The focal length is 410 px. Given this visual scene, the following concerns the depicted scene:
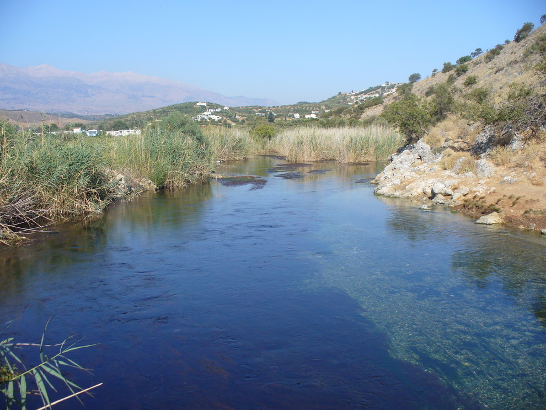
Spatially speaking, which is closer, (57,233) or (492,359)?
(492,359)

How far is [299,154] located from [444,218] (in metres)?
18.7

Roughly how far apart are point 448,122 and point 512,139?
5.83 metres

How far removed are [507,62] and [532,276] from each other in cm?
3010

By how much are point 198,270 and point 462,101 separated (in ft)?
58.6

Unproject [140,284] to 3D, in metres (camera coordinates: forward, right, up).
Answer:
(7.25, -2.37, -1.42)

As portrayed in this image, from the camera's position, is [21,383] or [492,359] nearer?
[21,383]

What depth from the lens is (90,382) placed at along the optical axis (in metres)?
4.66

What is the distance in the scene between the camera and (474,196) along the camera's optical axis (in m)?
12.4

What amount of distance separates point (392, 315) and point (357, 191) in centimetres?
1097

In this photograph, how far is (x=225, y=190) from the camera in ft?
58.4

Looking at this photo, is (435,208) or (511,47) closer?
(435,208)

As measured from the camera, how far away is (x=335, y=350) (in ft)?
17.1

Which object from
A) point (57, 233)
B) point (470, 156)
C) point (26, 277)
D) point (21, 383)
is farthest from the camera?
point (470, 156)

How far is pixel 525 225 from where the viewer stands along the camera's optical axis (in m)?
10.1

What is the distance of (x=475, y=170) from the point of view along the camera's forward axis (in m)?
13.5

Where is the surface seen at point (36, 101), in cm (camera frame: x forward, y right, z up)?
(4950, -2886, 1266)

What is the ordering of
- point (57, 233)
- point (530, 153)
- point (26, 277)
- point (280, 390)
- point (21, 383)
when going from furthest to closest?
point (530, 153)
point (57, 233)
point (26, 277)
point (280, 390)
point (21, 383)

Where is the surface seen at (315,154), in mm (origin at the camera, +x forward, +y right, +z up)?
(29344, 3054, 3633)

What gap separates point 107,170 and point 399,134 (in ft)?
72.9

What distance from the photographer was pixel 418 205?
45.3 feet

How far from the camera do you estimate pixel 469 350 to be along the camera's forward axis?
5191 millimetres

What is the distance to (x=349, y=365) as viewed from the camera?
494 centimetres
